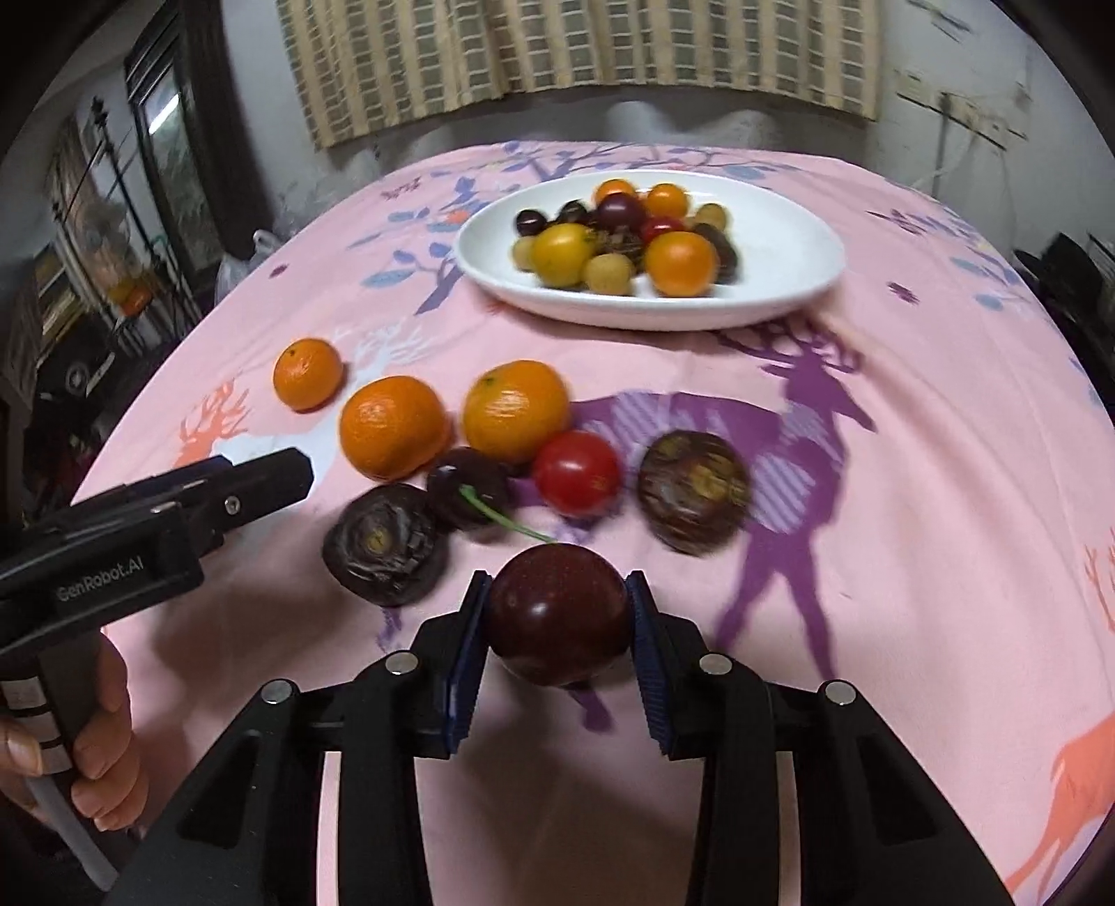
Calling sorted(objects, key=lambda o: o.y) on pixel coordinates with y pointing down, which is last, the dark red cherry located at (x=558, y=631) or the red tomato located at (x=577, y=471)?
the dark red cherry
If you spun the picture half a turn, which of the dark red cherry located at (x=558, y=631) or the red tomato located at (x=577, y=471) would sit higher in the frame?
the dark red cherry
